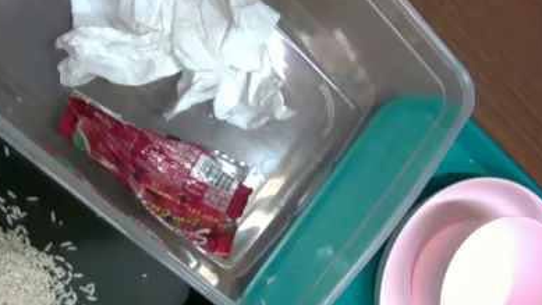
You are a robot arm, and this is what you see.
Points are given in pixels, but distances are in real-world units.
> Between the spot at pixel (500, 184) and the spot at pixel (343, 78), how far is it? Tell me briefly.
About 15.6 centimetres apart.
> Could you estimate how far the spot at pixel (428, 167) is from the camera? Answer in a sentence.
Its depth is about 26.2 centimetres.
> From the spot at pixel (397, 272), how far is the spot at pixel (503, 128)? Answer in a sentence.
It comes to 16.1 centimetres.
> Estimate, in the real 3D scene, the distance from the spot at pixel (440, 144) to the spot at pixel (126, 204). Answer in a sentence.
My estimate is 18.8 centimetres.
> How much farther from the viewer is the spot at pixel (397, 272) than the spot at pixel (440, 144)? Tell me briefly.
9.4 centimetres farther.
